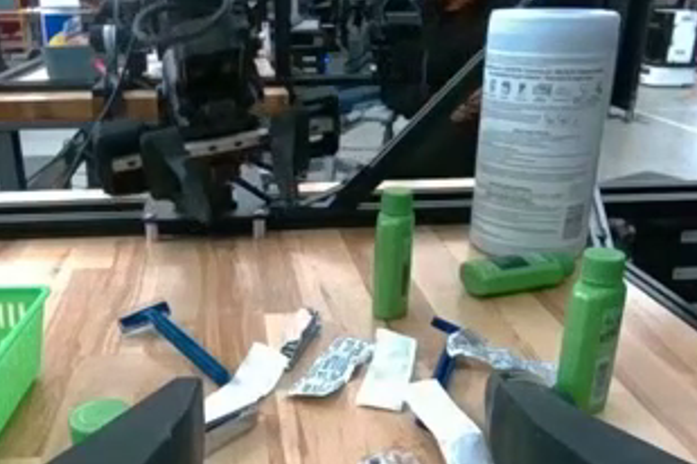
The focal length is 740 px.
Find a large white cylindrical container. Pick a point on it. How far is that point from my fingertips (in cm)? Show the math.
Where the fingertips would meet: at (357, 428), depth ≈ 11.0 cm
Large white cylindrical container: at (551, 43), depth ≈ 60.5 cm
Forward = object depth - fingertip depth = 60.5 - 11.0 = 49.5 cm
Right of the fingertips ≈ 20.7 cm
Down from the fingertips ≈ -23.2 cm
Straight-line distance = √(forward² + right² + down²) = √(49.5² + 20.7² + (-23.2)²) = 58.5 cm
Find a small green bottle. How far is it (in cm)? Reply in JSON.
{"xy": [596, 300], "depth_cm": 40.0}
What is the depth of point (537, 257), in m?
0.64
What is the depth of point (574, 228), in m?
0.68
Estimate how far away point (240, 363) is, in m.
0.49
